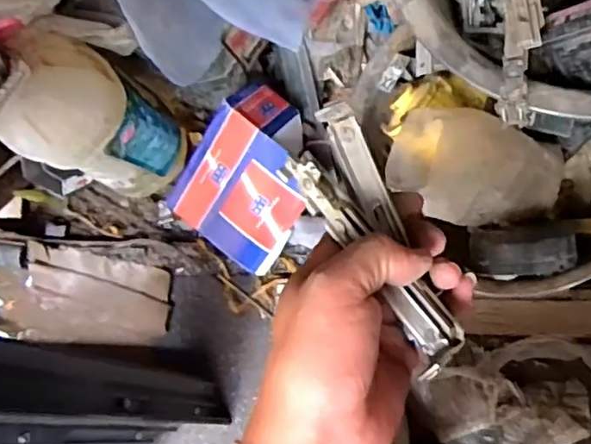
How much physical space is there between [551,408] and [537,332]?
97 mm

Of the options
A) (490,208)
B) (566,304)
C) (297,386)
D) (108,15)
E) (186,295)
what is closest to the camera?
(297,386)

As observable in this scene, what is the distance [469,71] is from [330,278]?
0.280m

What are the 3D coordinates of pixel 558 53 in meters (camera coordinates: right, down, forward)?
(0.221, -0.141, 0.490)

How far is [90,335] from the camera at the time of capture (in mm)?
964

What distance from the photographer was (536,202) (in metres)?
0.708

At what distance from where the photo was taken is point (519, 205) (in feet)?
2.274

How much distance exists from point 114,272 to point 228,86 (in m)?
0.342

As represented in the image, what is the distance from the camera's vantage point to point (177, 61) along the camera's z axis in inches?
30.26

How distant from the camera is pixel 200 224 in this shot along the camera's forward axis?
2.794ft

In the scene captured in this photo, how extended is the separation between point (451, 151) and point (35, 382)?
0.451 metres

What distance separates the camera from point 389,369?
330 millimetres

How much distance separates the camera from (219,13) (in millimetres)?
743

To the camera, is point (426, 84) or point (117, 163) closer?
point (426, 84)

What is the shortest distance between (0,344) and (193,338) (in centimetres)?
38.9

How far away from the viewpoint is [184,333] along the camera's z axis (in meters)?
0.938

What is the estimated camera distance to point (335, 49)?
859mm

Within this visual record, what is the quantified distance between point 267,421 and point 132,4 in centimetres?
57.6

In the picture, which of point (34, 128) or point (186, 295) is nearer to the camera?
point (34, 128)

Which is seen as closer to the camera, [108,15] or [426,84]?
[426,84]

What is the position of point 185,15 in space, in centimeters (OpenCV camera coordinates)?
(-12.1, -23.9, 74.9)

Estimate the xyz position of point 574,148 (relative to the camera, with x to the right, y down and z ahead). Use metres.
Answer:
(0.346, -0.091, 0.723)

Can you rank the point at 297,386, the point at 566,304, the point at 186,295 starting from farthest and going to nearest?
the point at 186,295
the point at 566,304
the point at 297,386
